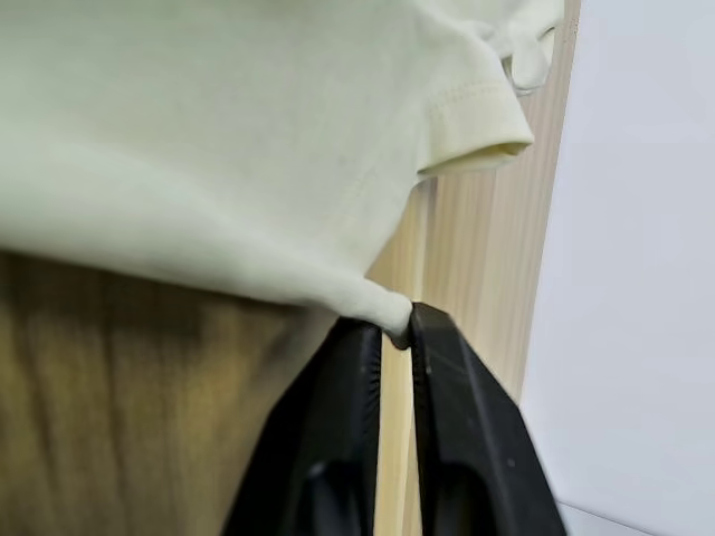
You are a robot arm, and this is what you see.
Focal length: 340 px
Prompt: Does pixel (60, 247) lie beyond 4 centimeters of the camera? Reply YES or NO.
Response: YES

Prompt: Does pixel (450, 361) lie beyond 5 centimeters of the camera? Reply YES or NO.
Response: YES

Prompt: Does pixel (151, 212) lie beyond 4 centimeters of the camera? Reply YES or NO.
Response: YES

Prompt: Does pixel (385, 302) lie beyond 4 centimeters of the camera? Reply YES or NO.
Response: YES

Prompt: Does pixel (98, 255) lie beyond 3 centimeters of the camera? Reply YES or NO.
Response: YES

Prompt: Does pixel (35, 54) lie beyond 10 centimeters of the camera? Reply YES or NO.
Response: NO

